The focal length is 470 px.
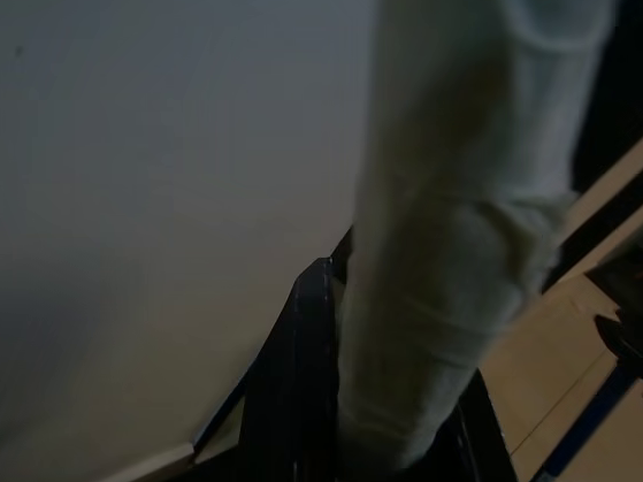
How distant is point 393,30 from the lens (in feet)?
0.163

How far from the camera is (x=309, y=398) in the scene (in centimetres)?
6.9

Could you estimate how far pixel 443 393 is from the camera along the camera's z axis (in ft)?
0.206

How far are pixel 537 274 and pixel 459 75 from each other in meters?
0.027

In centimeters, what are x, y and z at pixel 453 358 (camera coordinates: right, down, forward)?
(1.7, 1.5, 6.1)

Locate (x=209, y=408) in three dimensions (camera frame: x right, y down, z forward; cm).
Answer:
(-19.5, 29.4, 82.7)

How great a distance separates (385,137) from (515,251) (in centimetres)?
2.1

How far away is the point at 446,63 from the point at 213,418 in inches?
35.38

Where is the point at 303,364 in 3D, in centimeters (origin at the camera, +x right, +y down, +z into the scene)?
(-0.3, 1.9, 7.2)

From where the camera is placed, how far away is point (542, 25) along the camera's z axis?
1.76 inches

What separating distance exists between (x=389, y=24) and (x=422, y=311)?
34mm

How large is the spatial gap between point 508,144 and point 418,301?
0.022 m

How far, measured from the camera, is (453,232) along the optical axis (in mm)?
54

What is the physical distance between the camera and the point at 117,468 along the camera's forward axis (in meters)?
0.814

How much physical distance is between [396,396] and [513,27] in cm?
4.6

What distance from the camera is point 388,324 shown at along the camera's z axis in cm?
6.1

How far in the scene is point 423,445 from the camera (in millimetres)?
67

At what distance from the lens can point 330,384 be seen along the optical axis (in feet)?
0.232
